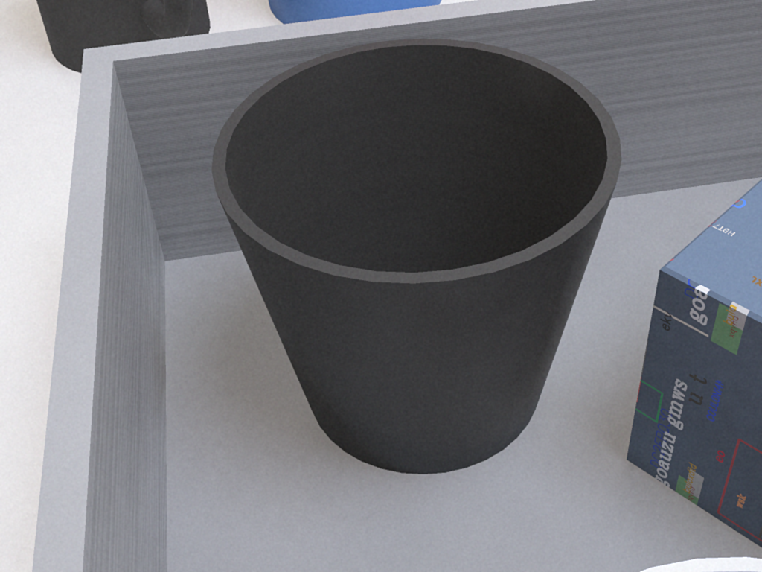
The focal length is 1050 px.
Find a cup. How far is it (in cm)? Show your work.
Pixel: (418, 202)
Edge pixels: (321, 427), (459, 41)
Span in the image = sqrt((459 - 321)^2 + (427 - 41)^2) = 410 px
Physical span: about 10.4 cm
Depth = focal length * physical span / span in the image = 1050 * 10.4 / 410 = 26.6 cm
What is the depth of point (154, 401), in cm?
26.7
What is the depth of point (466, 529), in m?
0.254
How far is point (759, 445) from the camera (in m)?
0.227
